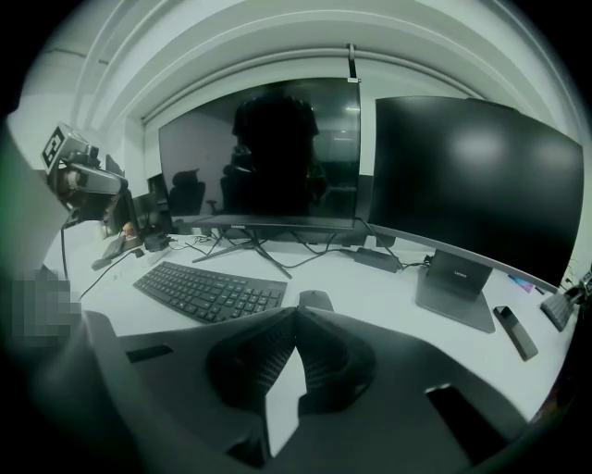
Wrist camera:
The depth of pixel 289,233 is 50.2 cm.
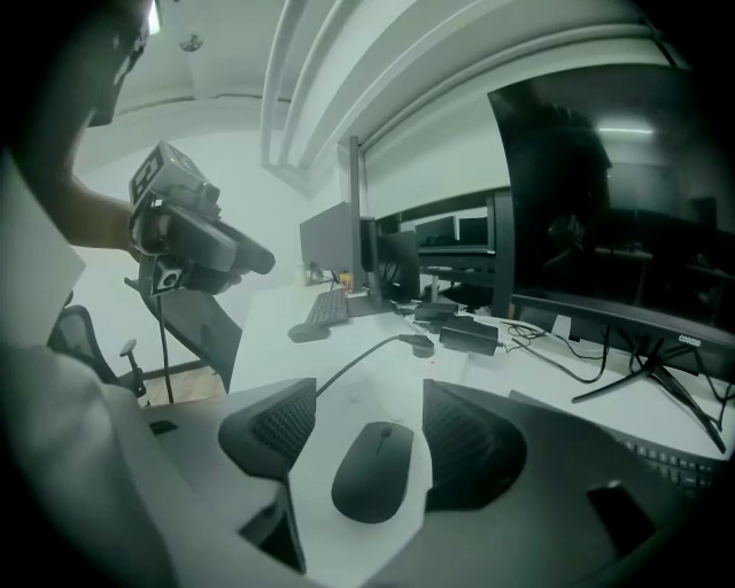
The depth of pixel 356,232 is 32.4 cm.
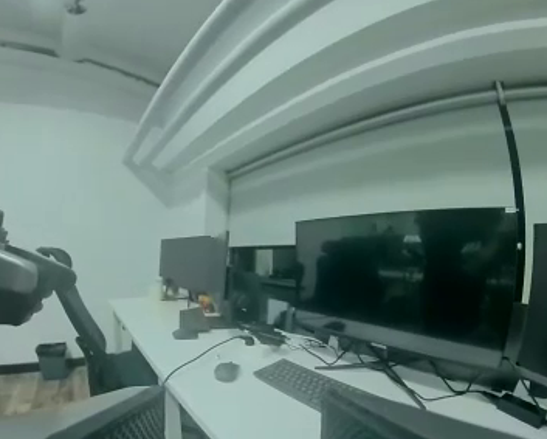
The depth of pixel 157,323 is 98.2 cm.
